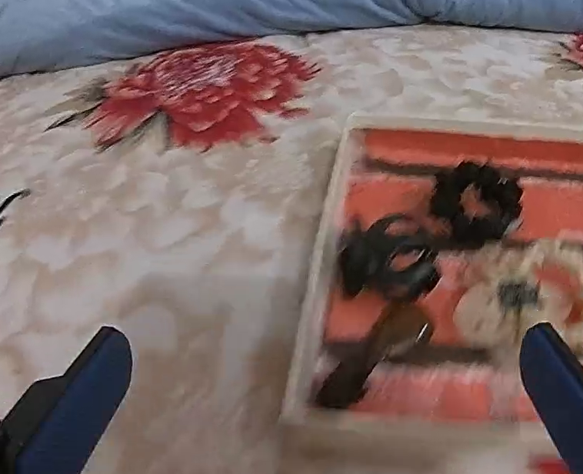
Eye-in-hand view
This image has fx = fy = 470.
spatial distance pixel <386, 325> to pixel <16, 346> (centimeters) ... 21.1
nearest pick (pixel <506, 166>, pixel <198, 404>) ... pixel <198, 404>
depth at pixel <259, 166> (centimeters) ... 35.9
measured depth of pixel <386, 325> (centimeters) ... 23.3
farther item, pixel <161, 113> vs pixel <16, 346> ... pixel <161, 113>
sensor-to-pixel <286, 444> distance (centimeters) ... 19.4
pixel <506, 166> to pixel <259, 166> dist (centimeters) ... 18.8
